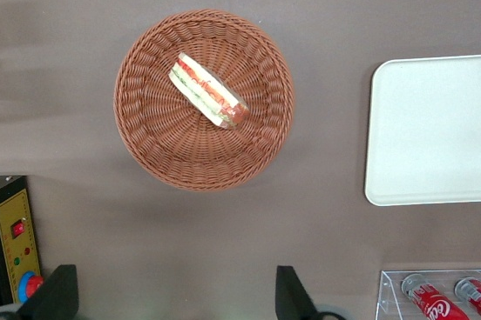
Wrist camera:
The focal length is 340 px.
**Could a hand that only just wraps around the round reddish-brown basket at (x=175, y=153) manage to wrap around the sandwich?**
Yes

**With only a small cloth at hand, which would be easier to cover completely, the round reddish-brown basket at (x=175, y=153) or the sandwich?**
The sandwich

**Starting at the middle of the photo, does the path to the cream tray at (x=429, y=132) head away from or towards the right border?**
Towards

